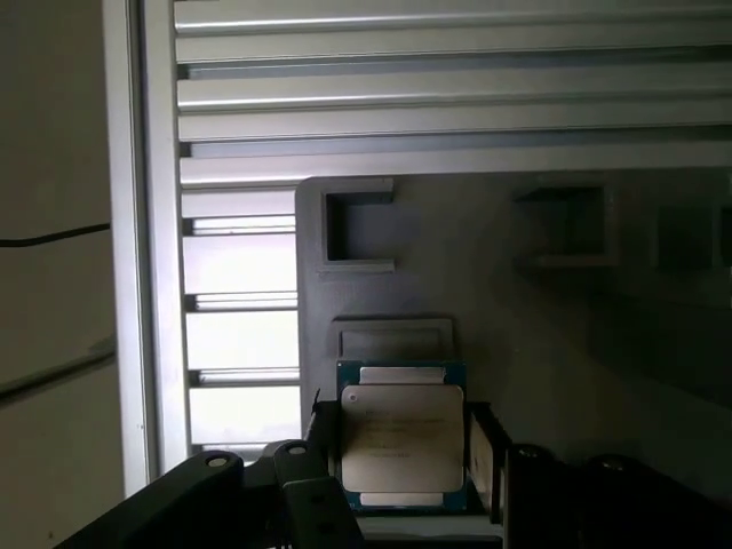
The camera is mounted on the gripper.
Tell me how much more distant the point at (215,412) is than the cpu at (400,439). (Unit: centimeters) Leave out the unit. 8.2
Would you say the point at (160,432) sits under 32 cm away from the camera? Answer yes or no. Yes.
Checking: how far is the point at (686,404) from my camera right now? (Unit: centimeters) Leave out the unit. 22.7
